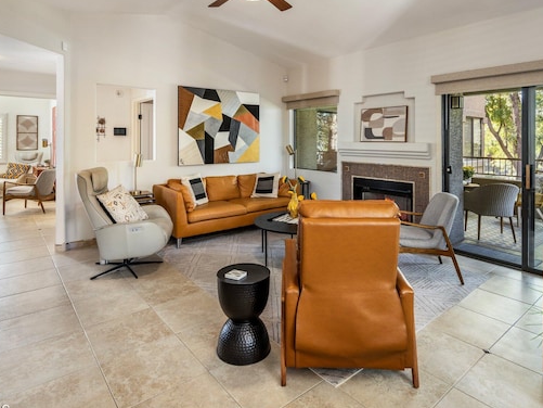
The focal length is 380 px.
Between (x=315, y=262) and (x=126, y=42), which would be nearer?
(x=315, y=262)

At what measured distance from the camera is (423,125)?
473cm

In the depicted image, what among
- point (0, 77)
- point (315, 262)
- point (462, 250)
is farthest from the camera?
point (0, 77)

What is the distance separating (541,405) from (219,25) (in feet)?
18.2

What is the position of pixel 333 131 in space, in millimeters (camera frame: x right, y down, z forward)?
(1037, -1206, 6247)

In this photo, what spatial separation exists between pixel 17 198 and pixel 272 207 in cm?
514

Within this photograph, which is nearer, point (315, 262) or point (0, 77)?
point (315, 262)

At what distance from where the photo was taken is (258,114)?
647 centimetres

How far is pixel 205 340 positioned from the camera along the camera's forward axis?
266 centimetres

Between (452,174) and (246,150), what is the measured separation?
3249 millimetres

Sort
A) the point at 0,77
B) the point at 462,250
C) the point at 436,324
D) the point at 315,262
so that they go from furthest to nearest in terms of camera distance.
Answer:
the point at 0,77
the point at 462,250
the point at 436,324
the point at 315,262

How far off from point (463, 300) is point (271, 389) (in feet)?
6.66

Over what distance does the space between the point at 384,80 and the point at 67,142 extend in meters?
4.24

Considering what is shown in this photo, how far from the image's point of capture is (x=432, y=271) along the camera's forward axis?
13.0 ft

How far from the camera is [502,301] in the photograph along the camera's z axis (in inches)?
127

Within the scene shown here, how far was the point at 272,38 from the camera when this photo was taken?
562 centimetres

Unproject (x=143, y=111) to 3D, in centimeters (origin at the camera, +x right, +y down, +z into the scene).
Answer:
(-193, -140, 571)

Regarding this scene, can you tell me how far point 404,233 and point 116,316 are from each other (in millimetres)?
2825

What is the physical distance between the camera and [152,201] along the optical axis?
17.4ft

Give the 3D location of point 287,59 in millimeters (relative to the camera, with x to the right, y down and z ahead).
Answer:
(279, -2441, 6300)

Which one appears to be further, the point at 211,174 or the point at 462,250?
the point at 211,174

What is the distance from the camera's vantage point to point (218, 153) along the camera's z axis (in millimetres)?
6086

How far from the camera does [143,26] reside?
207 inches
